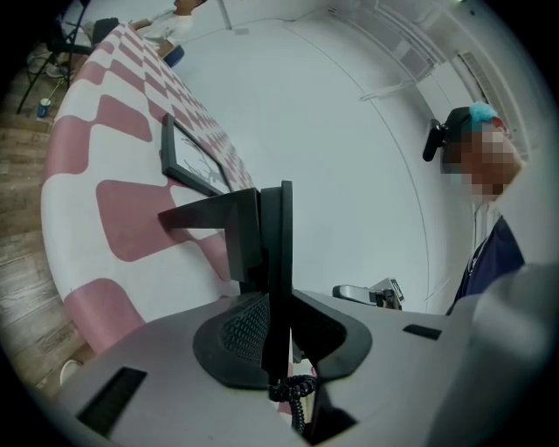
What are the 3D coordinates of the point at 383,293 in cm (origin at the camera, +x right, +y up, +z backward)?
(20.3, -13.5, -19.7)

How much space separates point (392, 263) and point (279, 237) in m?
1.477

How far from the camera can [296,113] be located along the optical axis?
884mm

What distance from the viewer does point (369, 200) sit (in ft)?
3.118

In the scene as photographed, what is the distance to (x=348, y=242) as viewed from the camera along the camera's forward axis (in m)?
1.000

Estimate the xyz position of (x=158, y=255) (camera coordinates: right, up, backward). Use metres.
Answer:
(-0.098, -0.026, -0.084)

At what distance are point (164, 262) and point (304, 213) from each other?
951mm

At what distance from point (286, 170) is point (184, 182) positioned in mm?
886

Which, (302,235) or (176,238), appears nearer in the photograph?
(176,238)

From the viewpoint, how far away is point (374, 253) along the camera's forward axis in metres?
1.004

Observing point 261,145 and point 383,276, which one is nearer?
point 261,145

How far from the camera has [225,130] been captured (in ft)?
3.011

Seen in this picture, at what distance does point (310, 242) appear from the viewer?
1.012 metres

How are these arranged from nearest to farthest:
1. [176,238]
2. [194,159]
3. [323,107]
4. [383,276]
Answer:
1. [176,238]
2. [194,159]
3. [323,107]
4. [383,276]

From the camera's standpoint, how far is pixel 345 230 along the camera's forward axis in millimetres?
989

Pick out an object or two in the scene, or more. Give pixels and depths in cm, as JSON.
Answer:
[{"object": "black handset", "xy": [278, 235], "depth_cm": 9.1}]

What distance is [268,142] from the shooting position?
92.7 cm

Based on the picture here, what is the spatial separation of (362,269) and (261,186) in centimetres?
111.2
